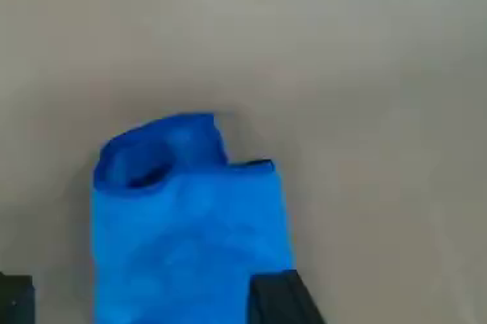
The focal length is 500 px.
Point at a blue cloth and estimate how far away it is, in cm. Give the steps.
Pixel: (188, 222)
Endpoints: (95, 263), (292, 263)
Size in pixels = 292 - 95 = 197 px
True size ≈ 10.5 cm
Distance = focal length · true size / size in pixels = 500 · 10.5 / 197 = 26.6 cm
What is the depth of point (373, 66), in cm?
28.0
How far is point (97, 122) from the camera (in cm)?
28.7
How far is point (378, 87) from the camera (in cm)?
28.2
